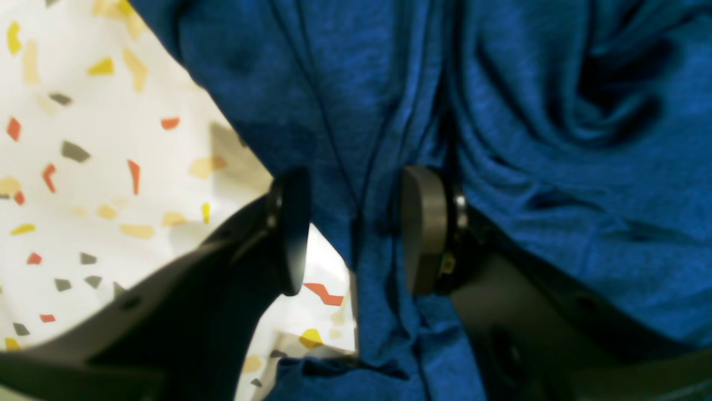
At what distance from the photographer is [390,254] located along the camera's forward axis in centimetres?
13.5

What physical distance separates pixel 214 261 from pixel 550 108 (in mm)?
122

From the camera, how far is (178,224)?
5.02 inches

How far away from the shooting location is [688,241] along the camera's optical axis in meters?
0.134

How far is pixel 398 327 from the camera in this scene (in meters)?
0.147

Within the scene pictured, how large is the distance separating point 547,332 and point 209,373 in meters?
0.072

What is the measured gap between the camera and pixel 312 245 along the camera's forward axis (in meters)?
0.135

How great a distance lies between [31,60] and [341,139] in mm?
114

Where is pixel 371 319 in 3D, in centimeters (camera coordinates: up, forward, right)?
(-5.5, 14.5, 0.5)

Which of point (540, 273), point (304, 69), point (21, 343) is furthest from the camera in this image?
point (21, 343)

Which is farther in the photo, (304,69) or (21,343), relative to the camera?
(21,343)

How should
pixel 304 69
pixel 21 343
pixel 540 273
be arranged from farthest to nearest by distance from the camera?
pixel 21 343
pixel 304 69
pixel 540 273

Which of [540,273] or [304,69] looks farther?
[304,69]

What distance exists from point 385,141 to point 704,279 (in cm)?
16.3

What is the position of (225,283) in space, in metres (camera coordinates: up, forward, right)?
(-0.019, 0.071, -0.032)

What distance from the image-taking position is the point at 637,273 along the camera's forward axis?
138mm

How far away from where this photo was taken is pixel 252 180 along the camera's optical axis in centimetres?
12.4

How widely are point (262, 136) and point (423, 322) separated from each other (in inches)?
4.44

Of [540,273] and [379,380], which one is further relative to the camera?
[379,380]

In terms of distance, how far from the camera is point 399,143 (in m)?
0.119

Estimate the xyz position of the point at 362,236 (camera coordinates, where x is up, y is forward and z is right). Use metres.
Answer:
(-0.014, 0.132, 0.001)

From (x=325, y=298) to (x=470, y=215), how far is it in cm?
8.4

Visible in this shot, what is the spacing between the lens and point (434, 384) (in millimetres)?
154
